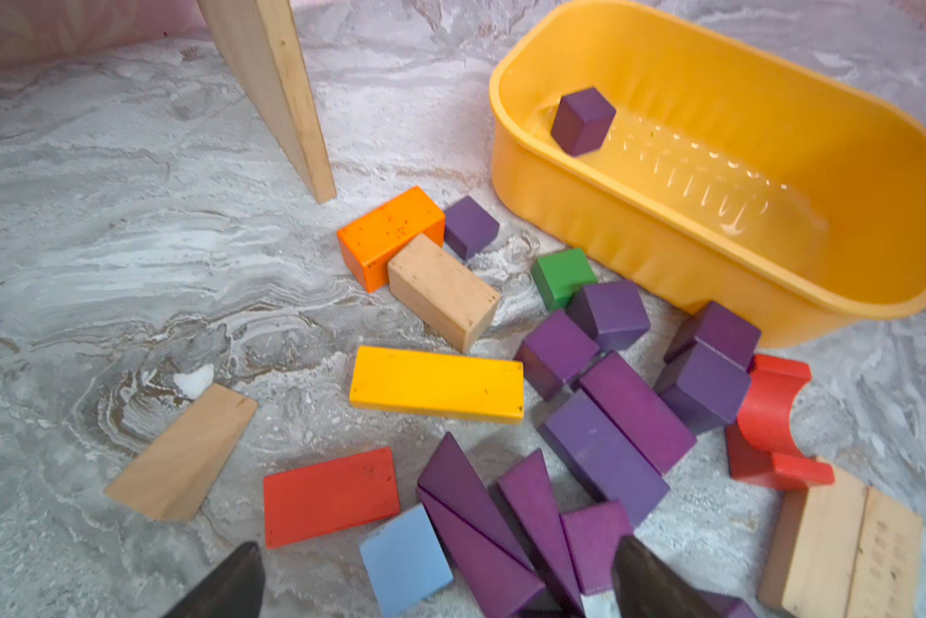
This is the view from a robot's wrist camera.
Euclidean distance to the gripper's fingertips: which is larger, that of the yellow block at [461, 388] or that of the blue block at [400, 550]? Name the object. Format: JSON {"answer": "yellow block"}
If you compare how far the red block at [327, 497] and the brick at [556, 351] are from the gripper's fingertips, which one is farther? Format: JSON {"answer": "brick"}
